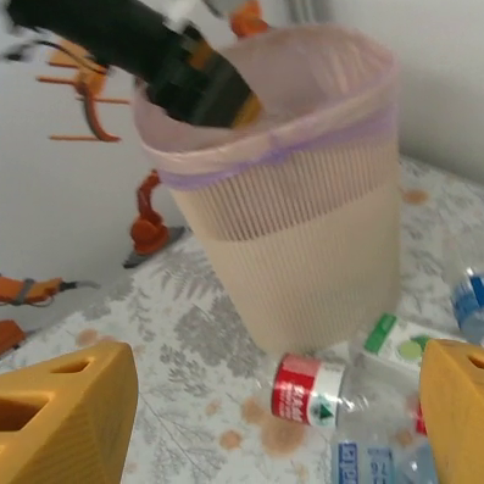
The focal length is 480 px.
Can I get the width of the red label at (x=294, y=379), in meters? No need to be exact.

0.04 m.

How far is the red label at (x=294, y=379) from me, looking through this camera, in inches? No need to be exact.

18 in.

